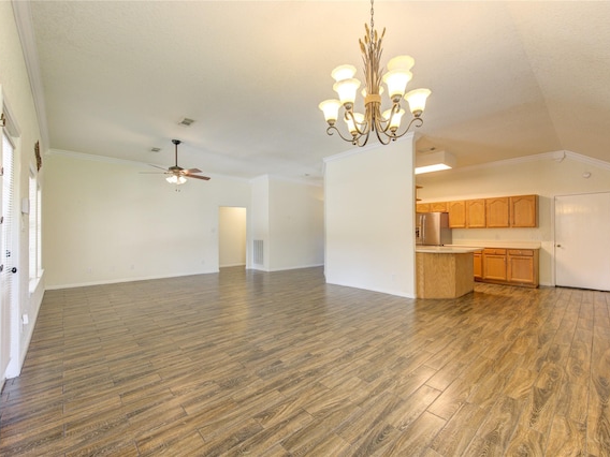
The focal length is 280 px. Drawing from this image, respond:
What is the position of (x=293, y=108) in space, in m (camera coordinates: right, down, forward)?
(-0.14, -1.68, 3.95)

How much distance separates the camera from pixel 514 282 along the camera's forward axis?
19.6 ft

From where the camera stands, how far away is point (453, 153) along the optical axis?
19.7 ft

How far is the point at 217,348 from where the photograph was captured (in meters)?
3.06

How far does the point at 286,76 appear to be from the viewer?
3.13 meters

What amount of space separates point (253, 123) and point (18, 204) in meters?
2.96

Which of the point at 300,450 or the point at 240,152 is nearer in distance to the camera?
the point at 300,450

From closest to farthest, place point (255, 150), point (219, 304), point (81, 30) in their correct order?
point (81, 30)
point (219, 304)
point (255, 150)

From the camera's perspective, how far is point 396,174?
5.20 metres

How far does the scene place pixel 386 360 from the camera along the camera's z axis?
2681 mm

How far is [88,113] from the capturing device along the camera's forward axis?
4.23 meters

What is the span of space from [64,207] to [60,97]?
3.52 m

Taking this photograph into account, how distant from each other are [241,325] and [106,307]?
8.48 ft

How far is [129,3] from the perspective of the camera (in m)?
2.18

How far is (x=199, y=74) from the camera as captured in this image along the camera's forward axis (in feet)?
10.3

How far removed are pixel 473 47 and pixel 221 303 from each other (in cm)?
486

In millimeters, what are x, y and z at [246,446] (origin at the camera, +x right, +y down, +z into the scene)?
(-336, 1277, 1658)

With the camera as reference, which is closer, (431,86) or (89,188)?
(431,86)

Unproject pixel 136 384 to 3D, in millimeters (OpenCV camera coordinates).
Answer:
(-1378, 1289, 2376)

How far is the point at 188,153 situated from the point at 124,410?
5357 mm

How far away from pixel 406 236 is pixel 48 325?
5506mm

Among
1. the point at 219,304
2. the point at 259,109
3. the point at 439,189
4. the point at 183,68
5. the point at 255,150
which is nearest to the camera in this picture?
the point at 183,68

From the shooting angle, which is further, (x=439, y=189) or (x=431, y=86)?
(x=439, y=189)
